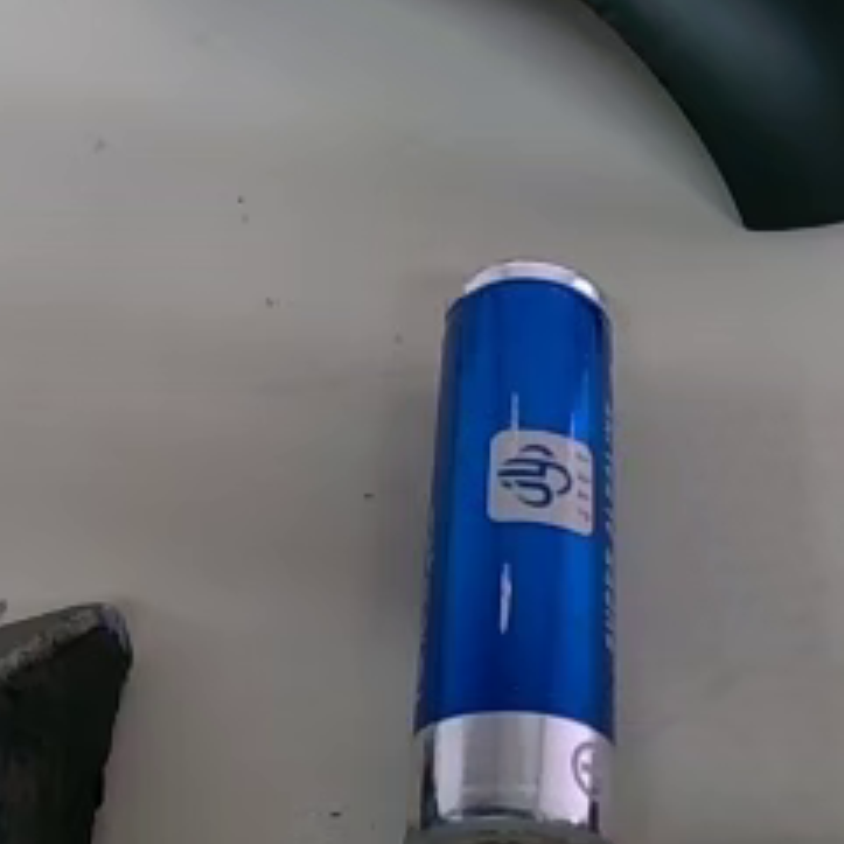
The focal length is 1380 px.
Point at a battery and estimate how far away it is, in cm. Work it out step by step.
Position in the image: (513, 681)
Edge pixels: (429, 577), (611, 577)
Size in the image = 611 − 429 = 182 px
Physical size ≈ 1.3 cm
Distance from the camera = focal length × physical size ÷ size in the image = 1380 × 1.3 ÷ 182 = 9.9 cm
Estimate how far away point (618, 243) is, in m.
0.129
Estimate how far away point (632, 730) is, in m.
0.103
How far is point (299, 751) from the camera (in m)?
0.103
